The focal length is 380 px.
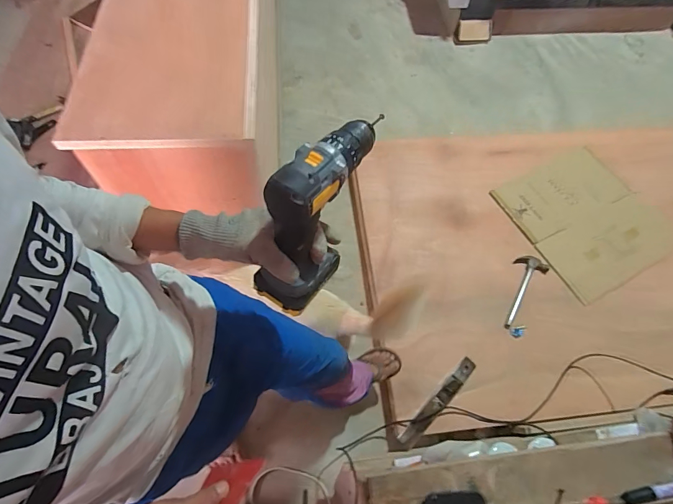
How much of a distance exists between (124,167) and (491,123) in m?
1.813

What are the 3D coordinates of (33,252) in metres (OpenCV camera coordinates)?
(-0.182, 0.000, 0.228)

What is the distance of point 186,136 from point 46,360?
51.8 cm

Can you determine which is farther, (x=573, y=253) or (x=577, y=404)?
(x=573, y=253)

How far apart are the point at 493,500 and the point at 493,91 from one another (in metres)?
1.975

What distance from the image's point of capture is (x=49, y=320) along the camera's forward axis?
234mm

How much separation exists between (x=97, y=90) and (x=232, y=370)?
1.928ft

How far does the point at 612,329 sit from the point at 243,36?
148.6 cm

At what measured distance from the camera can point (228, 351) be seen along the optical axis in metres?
0.579

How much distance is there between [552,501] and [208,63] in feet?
3.025

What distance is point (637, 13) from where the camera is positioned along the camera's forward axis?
6.653 feet

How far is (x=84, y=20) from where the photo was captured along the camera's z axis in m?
1.753

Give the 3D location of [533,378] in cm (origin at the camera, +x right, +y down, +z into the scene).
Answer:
(65.2, 42.0, 125.8)

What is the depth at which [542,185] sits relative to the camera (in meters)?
1.591

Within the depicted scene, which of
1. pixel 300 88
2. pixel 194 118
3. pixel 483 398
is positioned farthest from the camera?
pixel 300 88

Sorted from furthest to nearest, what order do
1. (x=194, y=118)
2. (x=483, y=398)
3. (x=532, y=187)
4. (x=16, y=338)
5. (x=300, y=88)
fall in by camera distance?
(x=300, y=88), (x=532, y=187), (x=483, y=398), (x=194, y=118), (x=16, y=338)

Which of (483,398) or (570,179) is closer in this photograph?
(483,398)

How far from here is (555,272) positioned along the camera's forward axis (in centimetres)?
145.7

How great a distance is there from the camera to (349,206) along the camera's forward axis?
1.514 meters

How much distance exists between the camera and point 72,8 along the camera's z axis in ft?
6.383

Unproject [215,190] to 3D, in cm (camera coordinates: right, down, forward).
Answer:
(-25.8, -13.1, 80.8)

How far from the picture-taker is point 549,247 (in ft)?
4.898

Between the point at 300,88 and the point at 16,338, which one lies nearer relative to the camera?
the point at 16,338
